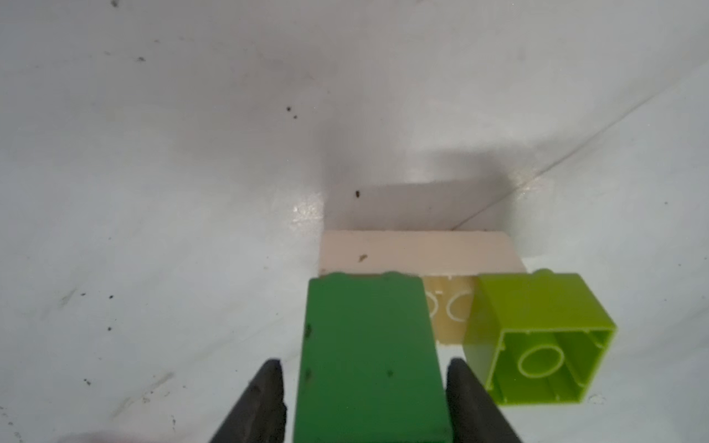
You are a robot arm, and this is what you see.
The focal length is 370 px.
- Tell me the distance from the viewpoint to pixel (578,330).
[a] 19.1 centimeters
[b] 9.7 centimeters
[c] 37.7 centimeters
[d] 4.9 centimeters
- b
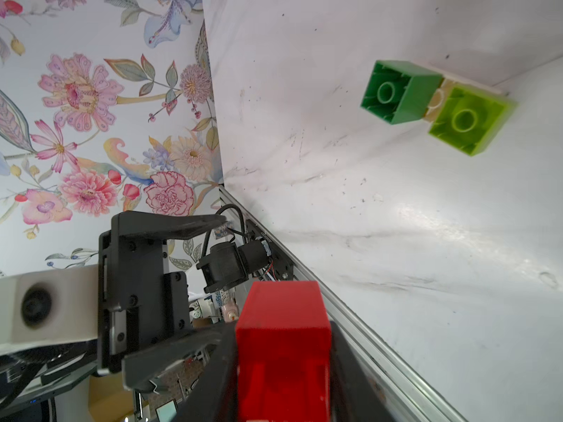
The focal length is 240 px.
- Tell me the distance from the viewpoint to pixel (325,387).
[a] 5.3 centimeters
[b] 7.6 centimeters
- b
